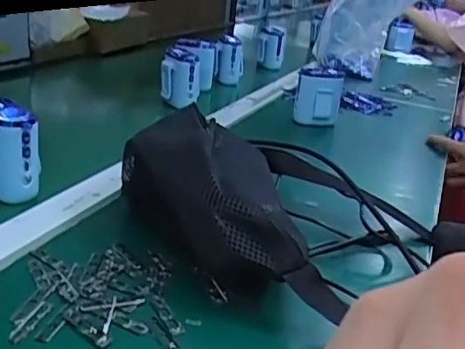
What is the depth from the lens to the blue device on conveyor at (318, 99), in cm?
86.8
